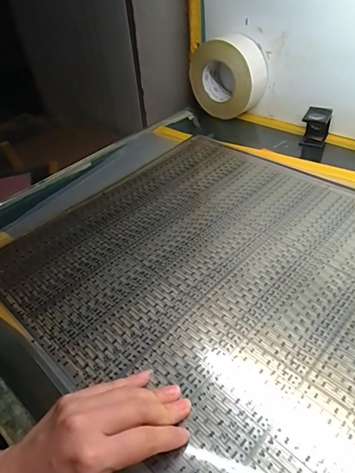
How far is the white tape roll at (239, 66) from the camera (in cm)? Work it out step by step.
Endpoints: (228, 34), (228, 119)
Real span ≈ 16.4 cm
Span in pixels = 119 − 34 = 85 px
Focal length ≈ 350 px
Distance from the camera = focal length × real span / span in pixels = 350 × 16.4 / 85 = 67.5 cm
